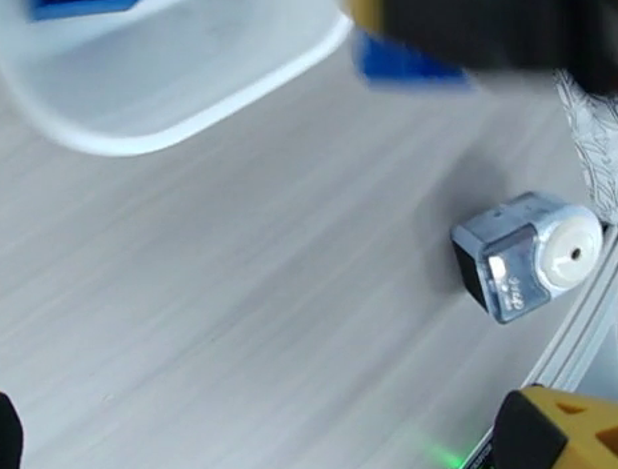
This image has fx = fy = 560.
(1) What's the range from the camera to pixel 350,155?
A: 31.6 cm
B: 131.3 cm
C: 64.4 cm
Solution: A
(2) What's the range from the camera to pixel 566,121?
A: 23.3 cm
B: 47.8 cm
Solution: B
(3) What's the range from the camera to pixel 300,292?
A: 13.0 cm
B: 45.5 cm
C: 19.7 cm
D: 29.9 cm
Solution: D
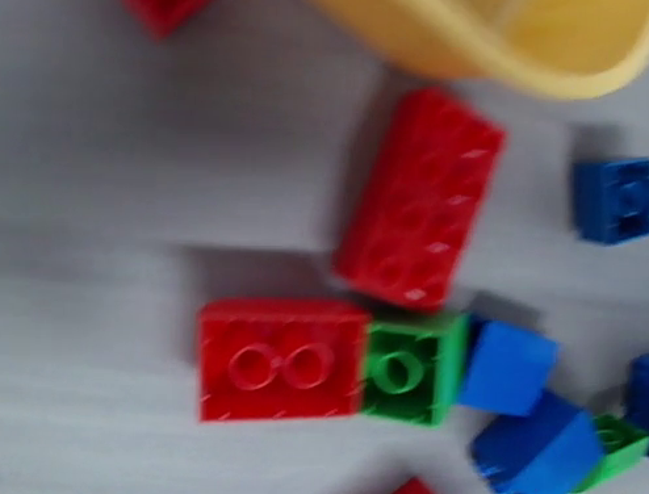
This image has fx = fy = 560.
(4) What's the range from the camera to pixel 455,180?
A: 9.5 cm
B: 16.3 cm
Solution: B
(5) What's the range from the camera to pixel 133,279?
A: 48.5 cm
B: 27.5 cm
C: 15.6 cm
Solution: C
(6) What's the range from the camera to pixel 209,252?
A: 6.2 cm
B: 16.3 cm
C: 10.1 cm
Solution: B
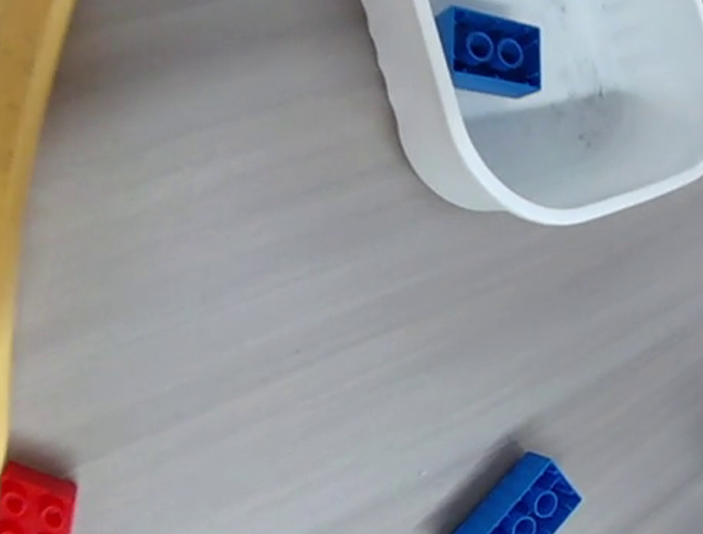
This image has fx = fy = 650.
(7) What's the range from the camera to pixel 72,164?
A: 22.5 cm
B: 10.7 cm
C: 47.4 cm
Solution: A
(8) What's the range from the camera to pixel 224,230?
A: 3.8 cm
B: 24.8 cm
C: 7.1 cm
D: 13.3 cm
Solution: B
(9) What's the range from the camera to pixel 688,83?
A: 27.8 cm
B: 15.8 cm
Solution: A
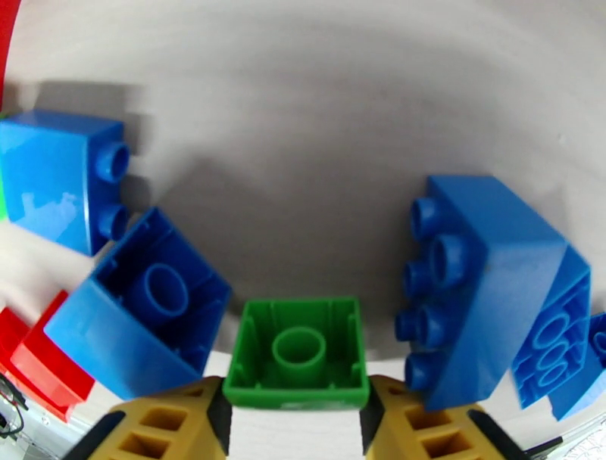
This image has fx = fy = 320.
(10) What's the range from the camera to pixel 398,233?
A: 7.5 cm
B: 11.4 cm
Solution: A
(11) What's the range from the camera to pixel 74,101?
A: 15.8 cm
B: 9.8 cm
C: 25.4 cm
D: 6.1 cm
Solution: D
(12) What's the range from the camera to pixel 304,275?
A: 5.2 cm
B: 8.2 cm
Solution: B
